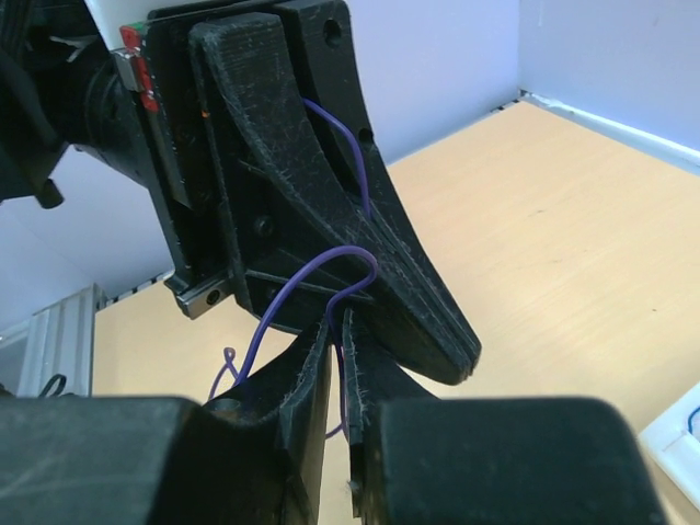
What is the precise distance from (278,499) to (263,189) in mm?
93

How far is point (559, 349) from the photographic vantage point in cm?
37.2

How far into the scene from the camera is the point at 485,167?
578mm

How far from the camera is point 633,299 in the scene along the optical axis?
386 mm

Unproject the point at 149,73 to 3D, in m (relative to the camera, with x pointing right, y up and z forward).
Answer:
(-0.049, 0.046, 0.106)

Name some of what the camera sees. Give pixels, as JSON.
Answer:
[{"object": "cable", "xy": [346, 251]}]

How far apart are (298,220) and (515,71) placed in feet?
2.299

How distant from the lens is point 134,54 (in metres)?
0.105

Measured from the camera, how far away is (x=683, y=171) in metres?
0.480

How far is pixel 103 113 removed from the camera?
16.2 centimetres

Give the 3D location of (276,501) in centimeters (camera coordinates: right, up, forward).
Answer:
(-1.1, -3.7, 6.6)

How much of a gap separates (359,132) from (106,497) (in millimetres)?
122

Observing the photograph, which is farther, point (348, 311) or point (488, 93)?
point (488, 93)

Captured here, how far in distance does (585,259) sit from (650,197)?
118mm

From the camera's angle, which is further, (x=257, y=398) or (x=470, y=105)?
(x=470, y=105)

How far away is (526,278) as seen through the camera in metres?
0.433

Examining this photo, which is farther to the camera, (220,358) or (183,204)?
(220,358)

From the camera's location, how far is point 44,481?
0.099 ft
